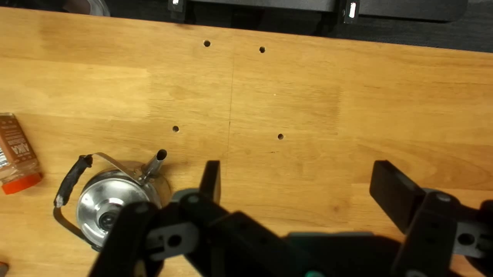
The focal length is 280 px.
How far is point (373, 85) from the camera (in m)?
0.42
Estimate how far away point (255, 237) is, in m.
0.09
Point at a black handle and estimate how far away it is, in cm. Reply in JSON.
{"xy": [84, 162], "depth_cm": 34.7}
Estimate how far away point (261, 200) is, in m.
0.44
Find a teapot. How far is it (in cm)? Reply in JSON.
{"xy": [129, 183], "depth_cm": 34.3}
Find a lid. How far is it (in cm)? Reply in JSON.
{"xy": [112, 192], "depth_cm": 34.0}
